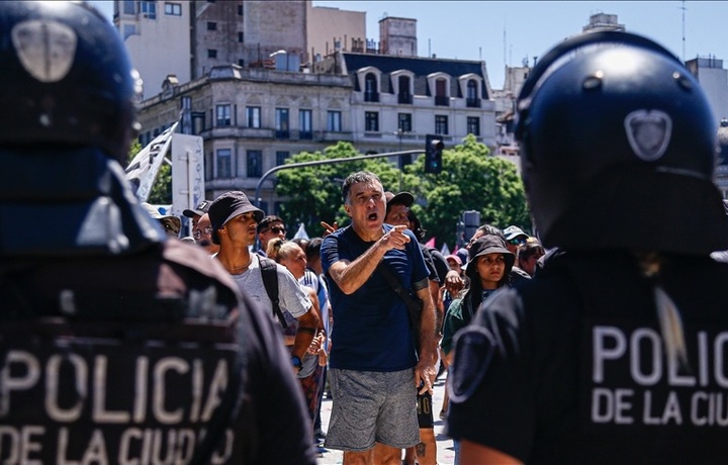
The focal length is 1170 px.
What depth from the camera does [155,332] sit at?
2098 mm

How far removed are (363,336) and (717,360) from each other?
171 inches

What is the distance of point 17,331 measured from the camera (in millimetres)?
2012

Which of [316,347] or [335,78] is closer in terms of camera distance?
[316,347]

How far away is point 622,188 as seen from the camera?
7.64 ft

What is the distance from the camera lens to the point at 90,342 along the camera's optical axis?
204 centimetres

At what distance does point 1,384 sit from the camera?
2002 mm

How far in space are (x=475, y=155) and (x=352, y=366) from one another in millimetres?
65409

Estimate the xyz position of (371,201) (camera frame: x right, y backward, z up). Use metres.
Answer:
(0.04, -6.83, 0.18)

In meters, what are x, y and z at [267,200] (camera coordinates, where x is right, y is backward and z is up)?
(-6.07, -73.56, 2.00)

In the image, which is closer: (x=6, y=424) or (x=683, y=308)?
(x=6, y=424)

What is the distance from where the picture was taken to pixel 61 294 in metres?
2.04

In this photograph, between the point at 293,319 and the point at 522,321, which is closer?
the point at 522,321

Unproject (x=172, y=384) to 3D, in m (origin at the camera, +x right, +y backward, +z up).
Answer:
(-0.34, -2.09, -0.27)

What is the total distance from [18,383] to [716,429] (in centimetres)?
136

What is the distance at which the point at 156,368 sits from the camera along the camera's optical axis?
208 centimetres

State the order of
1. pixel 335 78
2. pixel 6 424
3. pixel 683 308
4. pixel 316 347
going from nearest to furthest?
pixel 6 424 < pixel 683 308 < pixel 316 347 < pixel 335 78

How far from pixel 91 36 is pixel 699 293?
1325mm

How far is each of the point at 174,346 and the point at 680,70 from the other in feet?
4.06

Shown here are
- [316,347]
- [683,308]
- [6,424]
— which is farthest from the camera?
[316,347]

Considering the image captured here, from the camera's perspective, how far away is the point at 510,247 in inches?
405

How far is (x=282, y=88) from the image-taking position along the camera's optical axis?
75.2 metres

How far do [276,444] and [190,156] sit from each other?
1352 cm
